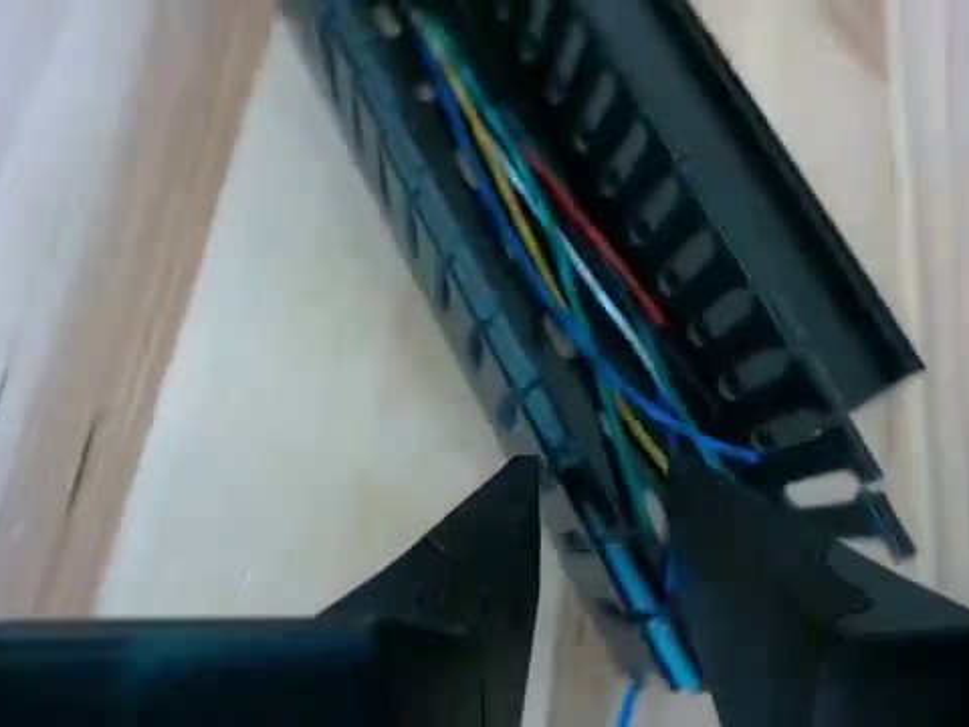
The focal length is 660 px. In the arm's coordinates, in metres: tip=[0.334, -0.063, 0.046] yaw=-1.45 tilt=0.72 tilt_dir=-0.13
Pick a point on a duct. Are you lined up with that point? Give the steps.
Duct: at (590, 503)
Where the gripper would land if it went straight down: (571, 504)
Error right in the image ≈ 0.004 m
Error up in the image ≈ 0.001 m
Image right, in the arm's axes = (cos(yaw), sin(yaw)) = (cos(-1.45), sin(-1.45)) = (0.121, -0.993)
Image up, in the arm's axes = (-sin(yaw), cos(yaw)) = (0.993, 0.121)
Move = error right × image right + error up × image up = 0.004 × (0.121, -0.993) + 0.001 × (0.993, 0.121) = (0.001, -0.004) m
Target = tip + move = (0.334, -0.063) + (0.001, -0.004) = (0.335, -0.067) m
Length of the move = √(0.001² + (-0.004)²) = 0.004 m
Lined up (within 0.02 m)? 0.004 < 0.02, so yes
